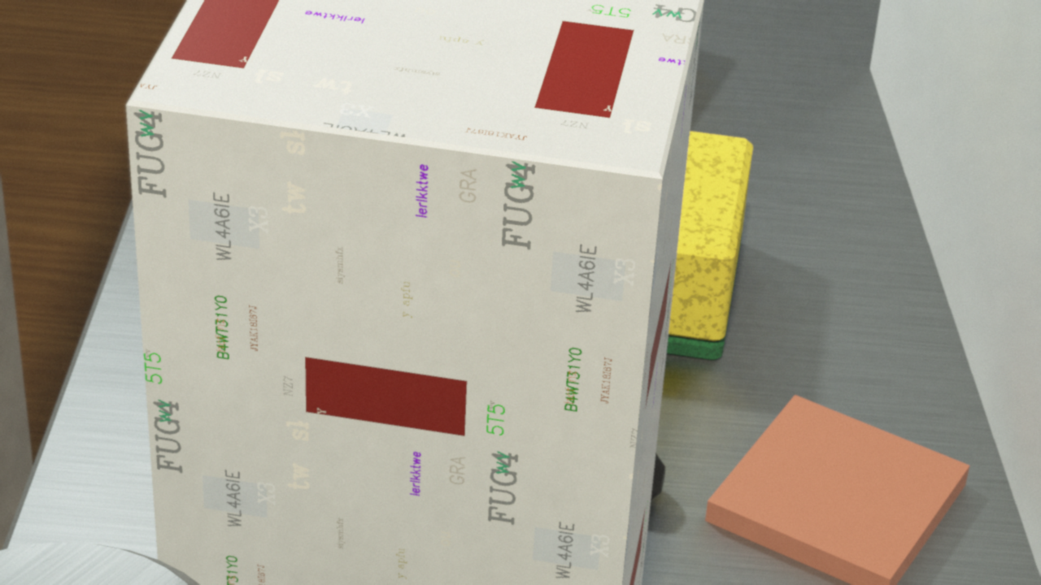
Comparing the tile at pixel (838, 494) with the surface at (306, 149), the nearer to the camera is the surface at (306, 149).
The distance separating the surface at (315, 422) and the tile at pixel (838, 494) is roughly 18 centimetres.
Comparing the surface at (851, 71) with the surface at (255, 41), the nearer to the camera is the surface at (255, 41).
